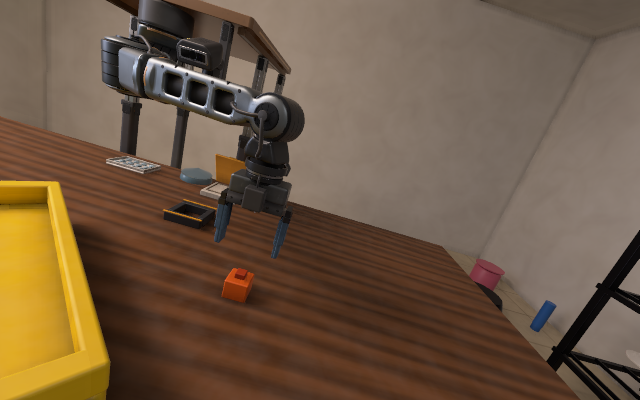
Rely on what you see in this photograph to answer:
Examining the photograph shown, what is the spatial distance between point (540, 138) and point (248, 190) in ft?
13.046

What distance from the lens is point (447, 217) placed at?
3480 millimetres

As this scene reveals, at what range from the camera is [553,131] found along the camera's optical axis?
3034mm

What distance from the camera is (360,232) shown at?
1.037 meters

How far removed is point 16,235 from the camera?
0.428 meters

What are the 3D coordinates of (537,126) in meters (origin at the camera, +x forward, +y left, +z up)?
(3.114, -2.601, 0.879)

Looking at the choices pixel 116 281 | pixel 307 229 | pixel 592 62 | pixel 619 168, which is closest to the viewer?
pixel 116 281

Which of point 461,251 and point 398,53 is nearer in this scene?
point 398,53

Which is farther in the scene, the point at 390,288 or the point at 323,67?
the point at 323,67

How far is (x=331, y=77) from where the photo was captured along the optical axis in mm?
3055

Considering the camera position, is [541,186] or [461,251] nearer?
[541,186]

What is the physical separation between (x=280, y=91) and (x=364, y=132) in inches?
76.45

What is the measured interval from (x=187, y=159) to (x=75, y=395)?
3569 mm

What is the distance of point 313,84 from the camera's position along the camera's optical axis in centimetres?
308.4

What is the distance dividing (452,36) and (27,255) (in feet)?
12.040

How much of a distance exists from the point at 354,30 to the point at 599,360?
3.381 m

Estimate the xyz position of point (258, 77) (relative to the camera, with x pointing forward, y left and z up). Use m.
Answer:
(1.056, 0.249, 0.497)

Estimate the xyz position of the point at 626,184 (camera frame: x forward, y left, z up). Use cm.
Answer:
(217.6, -256.0, 12.9)

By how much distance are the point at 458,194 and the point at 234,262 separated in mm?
3426

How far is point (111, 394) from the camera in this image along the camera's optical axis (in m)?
0.306

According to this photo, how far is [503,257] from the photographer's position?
10.553 ft

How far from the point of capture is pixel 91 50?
3.078m

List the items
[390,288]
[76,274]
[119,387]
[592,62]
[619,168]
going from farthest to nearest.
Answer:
[592,62] > [619,168] > [390,288] > [76,274] > [119,387]
